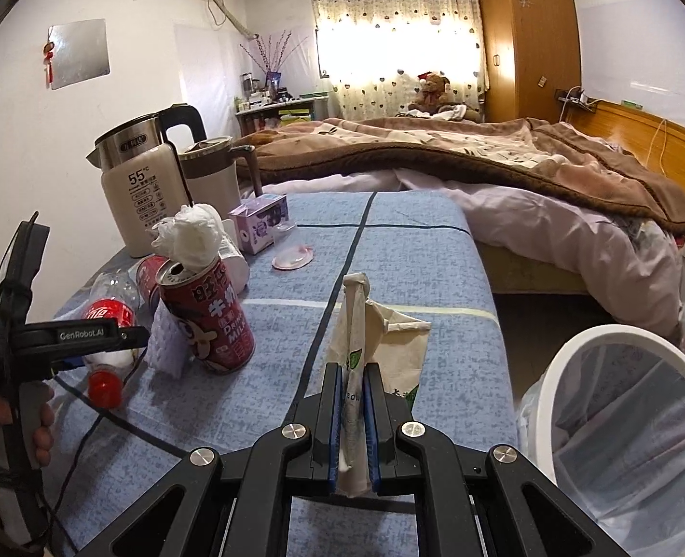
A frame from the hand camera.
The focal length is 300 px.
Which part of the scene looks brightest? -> The curtained window at the back of the room is the brightest part.
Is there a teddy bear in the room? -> Yes, a brown teddy bear is sitting near the window.
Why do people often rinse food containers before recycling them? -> Rinsing removes food residue that could contaminate other recyclables or attract pests.
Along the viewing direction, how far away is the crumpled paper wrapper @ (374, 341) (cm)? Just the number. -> 11.9
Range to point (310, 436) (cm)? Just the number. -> 7.4
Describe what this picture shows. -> A gripper holds a crumpled paper wrapper over a blue-covered table with a can, a bottle and kettles on it, in a bedroom with an unmade bed and a lined trash bin.
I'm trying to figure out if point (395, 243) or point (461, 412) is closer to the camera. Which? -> point (461, 412)
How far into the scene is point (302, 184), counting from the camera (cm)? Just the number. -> 65.6
